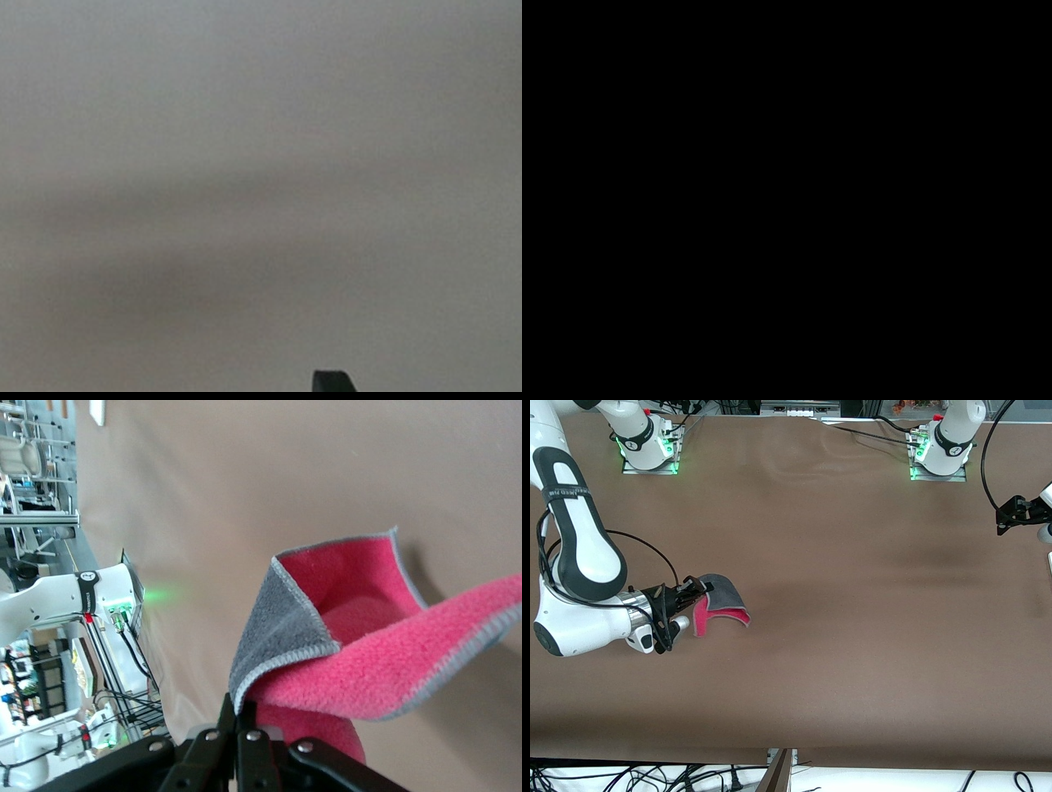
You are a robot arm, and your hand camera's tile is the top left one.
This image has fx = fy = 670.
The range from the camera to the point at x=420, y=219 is 59.9 centimeters.
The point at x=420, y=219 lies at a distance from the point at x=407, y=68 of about 12.9 centimeters.
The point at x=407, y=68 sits 56.3 centimeters from the camera.
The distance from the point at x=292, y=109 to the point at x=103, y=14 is 17.4 centimeters.
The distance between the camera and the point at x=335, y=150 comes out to 57.5 centimeters.
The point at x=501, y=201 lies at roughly 60.3 centimeters from the camera.
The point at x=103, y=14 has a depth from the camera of 52.4 centimeters.
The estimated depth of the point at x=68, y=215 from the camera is 56.5 centimeters.
